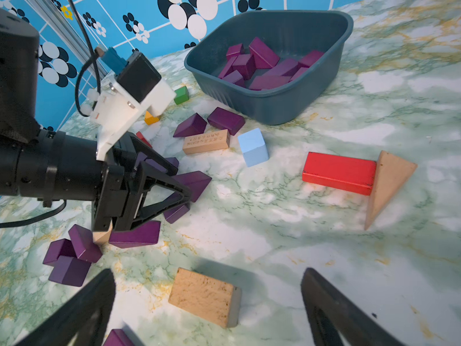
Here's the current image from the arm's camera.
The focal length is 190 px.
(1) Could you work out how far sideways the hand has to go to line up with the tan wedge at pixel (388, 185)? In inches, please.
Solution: Right by 6 in
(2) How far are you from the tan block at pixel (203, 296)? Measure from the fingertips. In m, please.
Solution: About 0.09 m
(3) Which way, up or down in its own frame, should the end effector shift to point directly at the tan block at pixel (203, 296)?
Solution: Down
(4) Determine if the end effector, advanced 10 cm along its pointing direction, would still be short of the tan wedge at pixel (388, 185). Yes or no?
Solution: No
